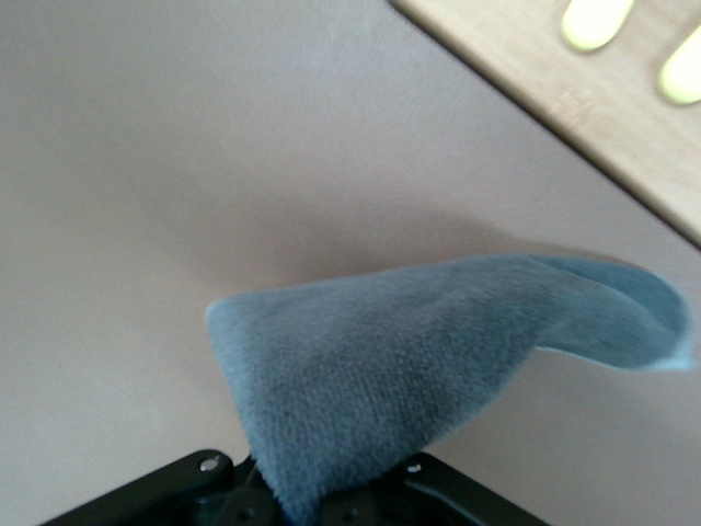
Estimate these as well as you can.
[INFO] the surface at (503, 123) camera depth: 8.0 in.
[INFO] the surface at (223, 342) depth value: 5.6 in.
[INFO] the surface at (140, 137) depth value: 9.3 in.
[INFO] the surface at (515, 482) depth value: 9.7 in.
